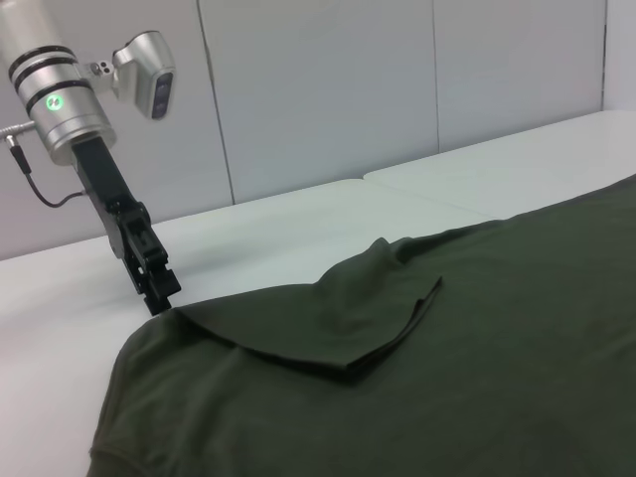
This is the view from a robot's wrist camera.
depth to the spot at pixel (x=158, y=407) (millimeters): 412
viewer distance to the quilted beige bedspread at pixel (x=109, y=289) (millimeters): quilted beige bedspread not visible
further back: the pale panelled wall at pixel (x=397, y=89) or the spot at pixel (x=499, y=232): pale panelled wall at pixel (x=397, y=89)
